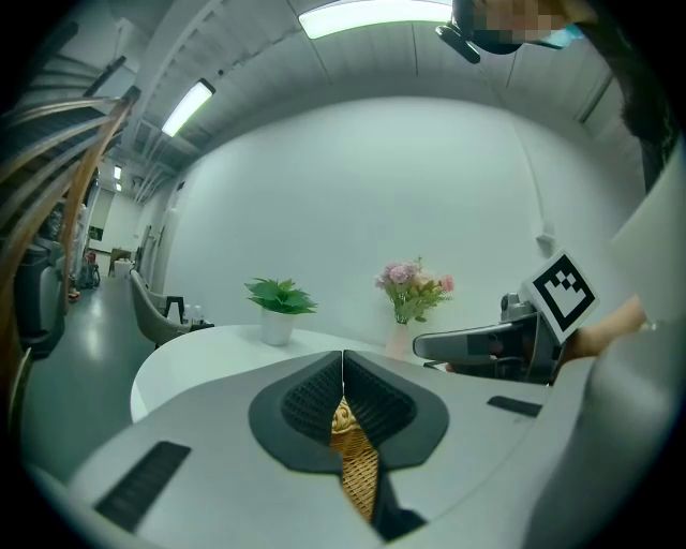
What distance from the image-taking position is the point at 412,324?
57.2 centimetres

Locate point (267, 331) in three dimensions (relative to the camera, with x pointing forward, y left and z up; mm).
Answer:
(391, 198, -155)

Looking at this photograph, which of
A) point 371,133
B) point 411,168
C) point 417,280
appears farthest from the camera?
point 371,133

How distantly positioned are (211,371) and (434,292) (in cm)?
56.5

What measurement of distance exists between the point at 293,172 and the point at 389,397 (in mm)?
1111

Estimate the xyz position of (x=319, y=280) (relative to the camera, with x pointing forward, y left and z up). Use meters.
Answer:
(0.720, 0.103, -0.032)

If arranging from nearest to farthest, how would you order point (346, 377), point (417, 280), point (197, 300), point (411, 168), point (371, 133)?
1. point (346, 377)
2. point (417, 280)
3. point (411, 168)
4. point (371, 133)
5. point (197, 300)

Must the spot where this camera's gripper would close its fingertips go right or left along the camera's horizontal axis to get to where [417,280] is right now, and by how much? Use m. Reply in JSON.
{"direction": "right", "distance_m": 0.202}

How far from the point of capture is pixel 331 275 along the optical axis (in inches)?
27.77

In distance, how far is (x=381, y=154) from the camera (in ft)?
2.316

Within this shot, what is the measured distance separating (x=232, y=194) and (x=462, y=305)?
64.21 inches

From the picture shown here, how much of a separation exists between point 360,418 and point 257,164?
1.483m

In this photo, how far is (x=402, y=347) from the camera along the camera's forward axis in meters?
0.451

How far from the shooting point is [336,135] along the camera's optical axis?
0.820 m

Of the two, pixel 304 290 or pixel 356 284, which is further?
pixel 304 290

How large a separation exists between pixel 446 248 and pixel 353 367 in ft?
2.097

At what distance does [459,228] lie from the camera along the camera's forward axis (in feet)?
1.830

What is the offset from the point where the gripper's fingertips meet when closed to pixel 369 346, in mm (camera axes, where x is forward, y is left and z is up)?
(454, -90, -219)

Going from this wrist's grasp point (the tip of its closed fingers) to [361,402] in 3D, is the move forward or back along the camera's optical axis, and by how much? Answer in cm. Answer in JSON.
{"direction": "back", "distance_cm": 3.0}

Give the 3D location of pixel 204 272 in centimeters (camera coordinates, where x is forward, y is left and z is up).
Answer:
(106.4, 110.7, 0.3)

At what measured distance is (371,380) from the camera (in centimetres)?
7.6

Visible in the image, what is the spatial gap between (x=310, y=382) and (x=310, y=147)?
1.188m

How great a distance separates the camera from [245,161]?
1.101 meters

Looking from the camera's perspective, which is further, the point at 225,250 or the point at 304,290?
the point at 225,250

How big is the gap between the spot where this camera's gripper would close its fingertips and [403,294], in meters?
0.376

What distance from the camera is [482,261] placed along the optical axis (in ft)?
1.693

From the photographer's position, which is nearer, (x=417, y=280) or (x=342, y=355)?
(x=342, y=355)
